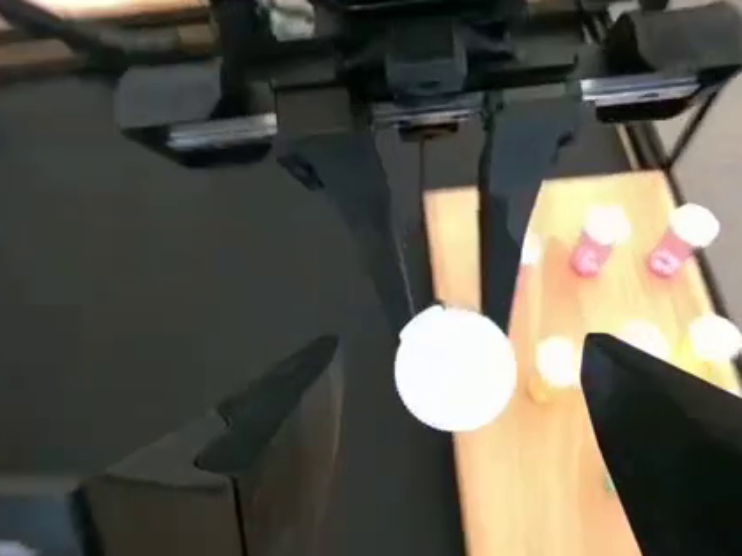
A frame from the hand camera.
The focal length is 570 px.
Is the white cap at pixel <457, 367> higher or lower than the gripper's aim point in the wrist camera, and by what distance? 21 mm down relative to the gripper axis.
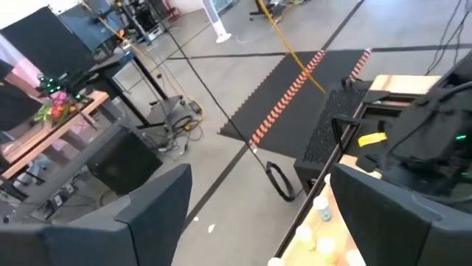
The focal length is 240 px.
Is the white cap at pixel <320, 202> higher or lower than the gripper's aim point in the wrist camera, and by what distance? 233 mm down relative to the gripper axis.
